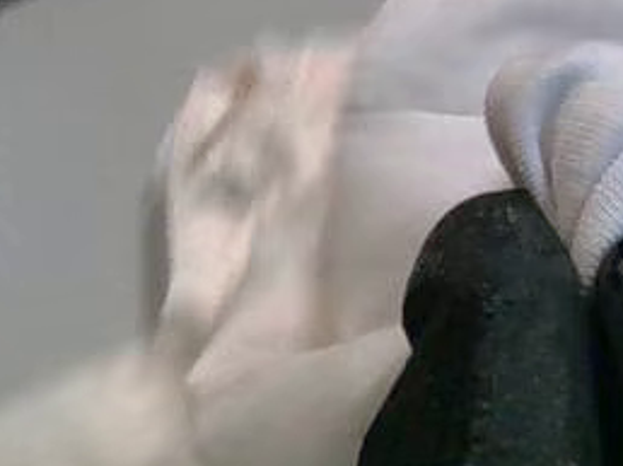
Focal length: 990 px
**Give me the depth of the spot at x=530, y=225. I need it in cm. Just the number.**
7.9

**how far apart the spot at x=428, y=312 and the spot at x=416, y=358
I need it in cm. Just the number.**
0.5

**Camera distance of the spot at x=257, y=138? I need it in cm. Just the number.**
40.9

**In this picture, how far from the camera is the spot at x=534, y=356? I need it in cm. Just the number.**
6.6

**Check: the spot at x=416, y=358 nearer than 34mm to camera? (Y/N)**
N

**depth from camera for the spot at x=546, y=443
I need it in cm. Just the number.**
6.1

